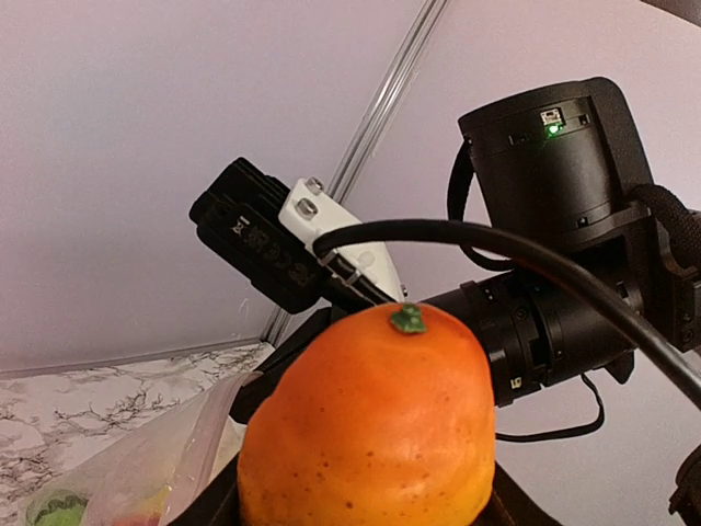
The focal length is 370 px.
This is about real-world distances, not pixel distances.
A straight line from pixel <375, 246> to pixel <150, 72> would be 0.401 m long.
Pixel <205, 164> lies at roughly 0.480 m from the camera.
The camera is separated from pixel <556, 249> by 0.123 m.
